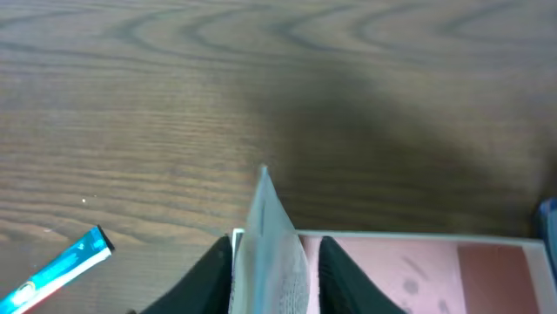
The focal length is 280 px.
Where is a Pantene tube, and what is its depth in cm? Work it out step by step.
Pixel: (90, 251)
Opposite edges: (46, 265), (62, 286)
Apparent size = √((62 − 46)² + (286 − 265)²) = 26 px
True size ≈ 2.5 cm
Distance from the camera = focal length × true size ÷ apparent size = 280 × 2.5 ÷ 26 = 26.9 cm
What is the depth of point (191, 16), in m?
0.350
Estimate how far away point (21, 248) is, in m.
0.270
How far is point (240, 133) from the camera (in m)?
0.299
